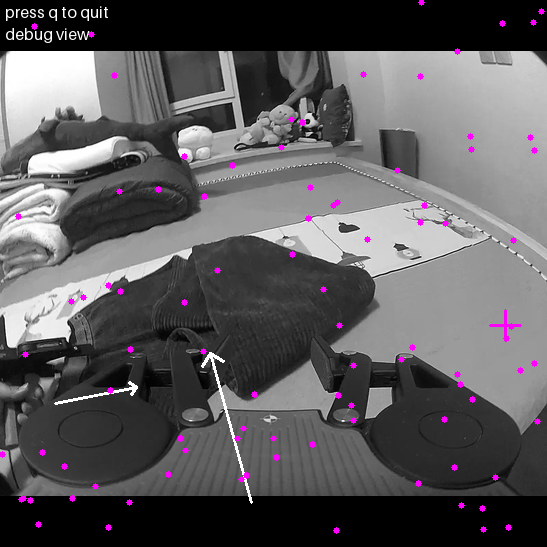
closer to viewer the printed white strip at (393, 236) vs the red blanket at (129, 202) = the printed white strip
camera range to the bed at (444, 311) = 347 mm
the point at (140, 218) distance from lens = 868 mm
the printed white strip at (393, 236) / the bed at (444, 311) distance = 277 mm
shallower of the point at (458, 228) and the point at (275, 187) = the point at (458, 228)
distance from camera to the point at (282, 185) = 1067 mm
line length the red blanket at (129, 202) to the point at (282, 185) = 640 mm
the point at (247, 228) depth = 723 mm
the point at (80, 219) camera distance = 782 mm
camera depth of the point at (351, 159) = 1271 mm
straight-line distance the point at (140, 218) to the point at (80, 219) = 268 mm
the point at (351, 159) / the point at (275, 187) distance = 554 mm
